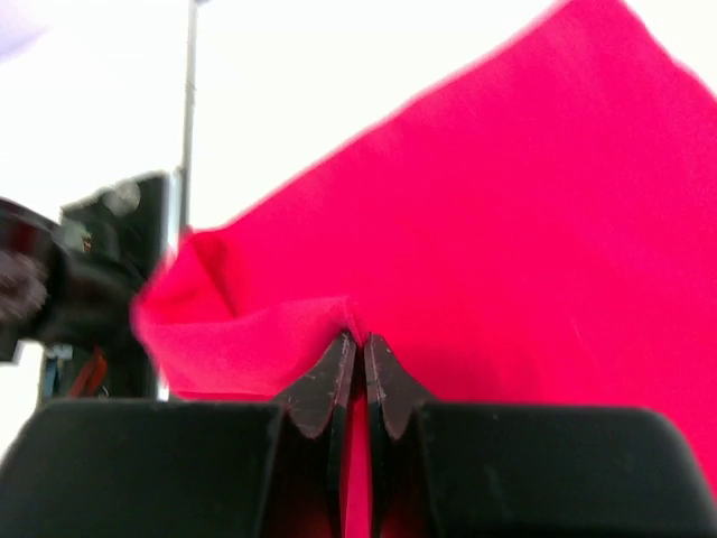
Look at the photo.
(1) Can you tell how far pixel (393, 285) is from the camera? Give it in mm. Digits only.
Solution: 236
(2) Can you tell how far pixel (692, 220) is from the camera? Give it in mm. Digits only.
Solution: 199
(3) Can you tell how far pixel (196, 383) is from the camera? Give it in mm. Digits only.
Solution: 209
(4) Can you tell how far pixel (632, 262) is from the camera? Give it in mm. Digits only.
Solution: 202
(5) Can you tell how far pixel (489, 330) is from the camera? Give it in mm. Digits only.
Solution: 216
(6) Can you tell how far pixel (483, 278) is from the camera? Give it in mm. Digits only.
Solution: 223
